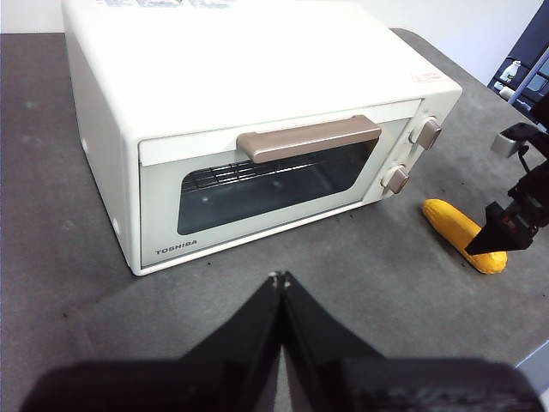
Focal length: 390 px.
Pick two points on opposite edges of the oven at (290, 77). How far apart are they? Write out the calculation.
True size ≈ 38.8 cm
Opposite edges: (81, 144), (405, 42)
Size in pixels = √((405 - 81)² + (144 - 42)²) = 340 px
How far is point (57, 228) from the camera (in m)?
0.422
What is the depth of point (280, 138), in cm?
30.4
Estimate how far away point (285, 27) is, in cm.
41.1
